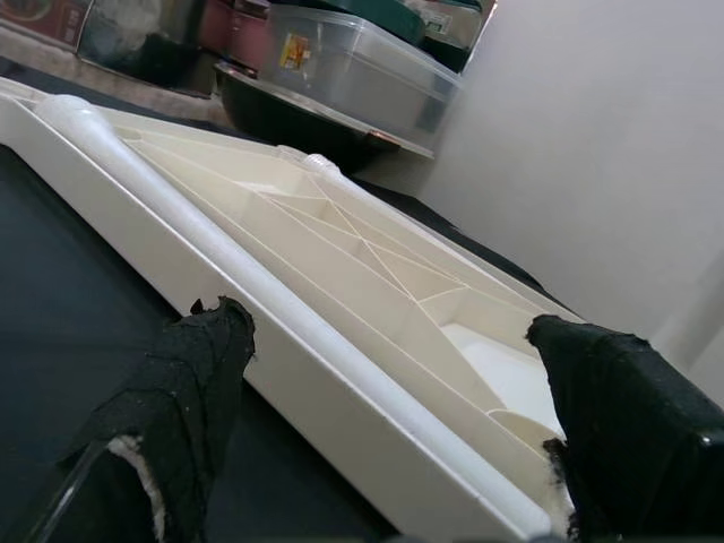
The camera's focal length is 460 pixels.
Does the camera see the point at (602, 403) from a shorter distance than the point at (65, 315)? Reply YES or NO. YES
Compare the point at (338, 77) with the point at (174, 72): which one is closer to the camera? The point at (338, 77)
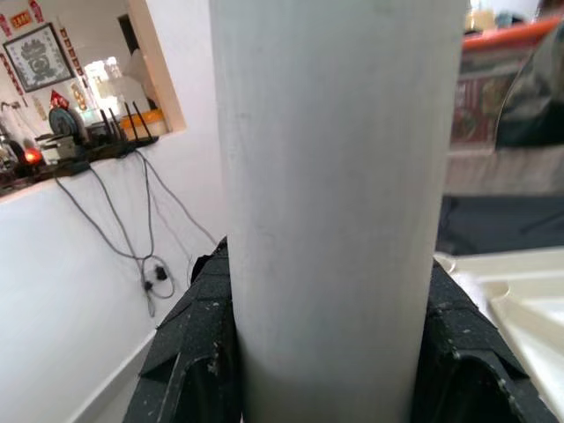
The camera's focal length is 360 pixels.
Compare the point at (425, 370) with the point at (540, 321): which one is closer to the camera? The point at (425, 370)
